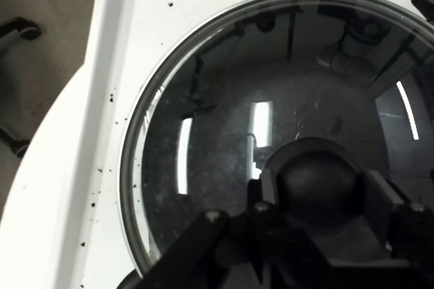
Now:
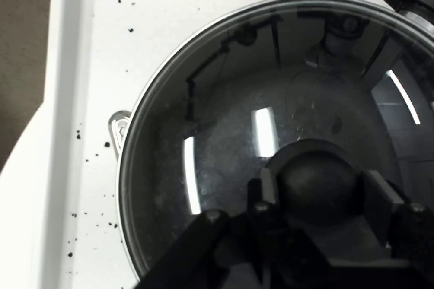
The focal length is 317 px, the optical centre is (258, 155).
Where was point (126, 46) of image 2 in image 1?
[164, 20]
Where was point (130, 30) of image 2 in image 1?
[170, 4]
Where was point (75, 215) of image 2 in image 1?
[101, 172]
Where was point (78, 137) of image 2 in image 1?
[111, 100]
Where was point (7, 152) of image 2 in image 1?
[48, 99]
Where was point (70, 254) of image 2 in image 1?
[93, 205]
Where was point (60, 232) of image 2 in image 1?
[87, 184]
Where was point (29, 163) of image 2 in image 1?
[66, 118]
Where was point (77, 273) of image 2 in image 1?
[98, 222]
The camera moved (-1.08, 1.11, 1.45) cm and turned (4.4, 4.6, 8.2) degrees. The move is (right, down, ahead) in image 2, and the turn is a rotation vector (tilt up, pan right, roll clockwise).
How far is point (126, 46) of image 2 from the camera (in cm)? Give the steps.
Same point in image 1: (164, 20)
Lens distortion: small
With the camera's turn undone = (164, 20) rotated by (-4.4, -4.6, -8.2) degrees = (122, 61)
Disparity in y = 61 − 46 = 15 px
Pixels from centre = 61 − 155 = -94 px
Depth = (focal length × move down − pixels from centre × move ahead) / disparity = (317 × 1.11 − (-94) × 1.45) / 15 = (351.87 − (-136.3)) / 15 = 488.17 / 15 = 32.5 cm
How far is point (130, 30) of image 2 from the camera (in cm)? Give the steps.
Same point in image 1: (170, 4)
Lens distortion: small
With the camera's turn undone = (170, 4) rotated by (-4.4, -4.6, -8.2) degrees = (126, 45)
Disparity in y = 45 − 30 = 15 px
Pixels from centre = 45 − 155 = -110 px
Depth = (focal length × move down − pixels from centre × move ahead) / disparity = (317 × 1.11 − (-110) × 1.45) / 15 = (351.87 − (-159.5)) / 15 = 511.37 / 15 = 34.1 cm
